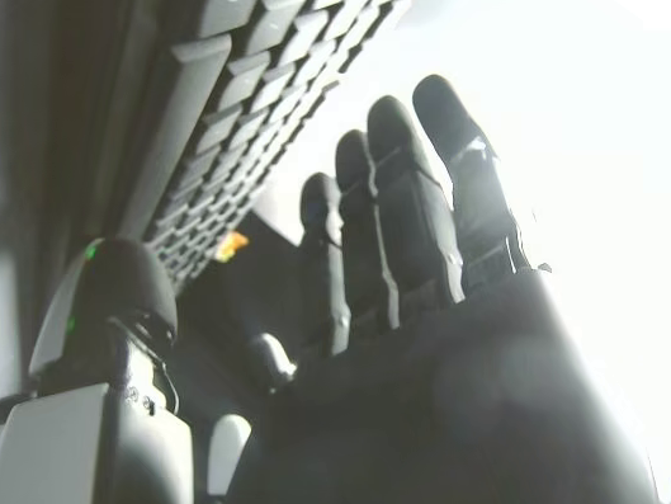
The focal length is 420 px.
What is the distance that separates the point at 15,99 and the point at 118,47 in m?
0.024

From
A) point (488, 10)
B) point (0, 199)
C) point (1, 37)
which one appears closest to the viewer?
point (1, 37)

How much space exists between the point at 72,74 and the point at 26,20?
1.5cm

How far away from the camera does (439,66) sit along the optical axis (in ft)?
1.226

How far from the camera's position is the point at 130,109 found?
8.8cm

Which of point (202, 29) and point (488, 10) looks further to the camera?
point (488, 10)

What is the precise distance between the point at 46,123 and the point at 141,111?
0.021 m

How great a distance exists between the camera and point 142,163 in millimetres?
103

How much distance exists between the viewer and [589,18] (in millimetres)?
319

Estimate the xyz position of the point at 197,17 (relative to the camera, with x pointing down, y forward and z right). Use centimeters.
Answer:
(-3.9, 7.3, -2.3)

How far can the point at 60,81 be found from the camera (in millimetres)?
85

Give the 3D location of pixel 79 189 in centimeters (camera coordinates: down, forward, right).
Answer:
(-1.5, 10.6, -6.4)

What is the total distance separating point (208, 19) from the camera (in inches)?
2.95

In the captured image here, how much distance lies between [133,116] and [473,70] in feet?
1.131

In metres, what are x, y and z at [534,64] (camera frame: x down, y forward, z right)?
(-0.156, 0.350, 0.165)

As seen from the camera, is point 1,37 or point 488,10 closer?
point 1,37

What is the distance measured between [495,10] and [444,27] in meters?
0.040

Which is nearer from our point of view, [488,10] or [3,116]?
[3,116]

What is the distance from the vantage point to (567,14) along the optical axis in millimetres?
322

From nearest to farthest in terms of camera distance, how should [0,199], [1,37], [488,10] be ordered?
[1,37] < [0,199] < [488,10]

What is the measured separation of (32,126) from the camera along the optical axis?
8.8 cm

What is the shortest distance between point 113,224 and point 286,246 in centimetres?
44.3

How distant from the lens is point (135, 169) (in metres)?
0.105
